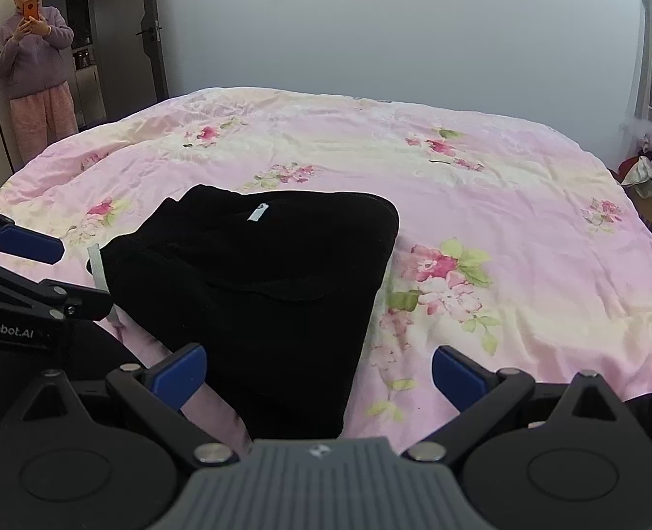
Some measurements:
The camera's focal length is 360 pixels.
In this image, the depth of pixel [191, 274] is roughly 34.8cm.
The difference in camera distance, pixel [563, 172] minus pixel [258, 339], is 34.8cm.
Along the depth axis, pixel [197, 223] lies beyond pixel [244, 308] by 9.8cm.
Measured from the camera, pixel [87, 396] is 7.4cm away.
Going straight from pixel [323, 90] to pixel [191, 274] covers 213.4cm.
From the lens, pixel [323, 90] is about 215.4cm away.
The real-world distance between pixel [87, 396] and pixel [563, 172] is approximately 83.2cm.
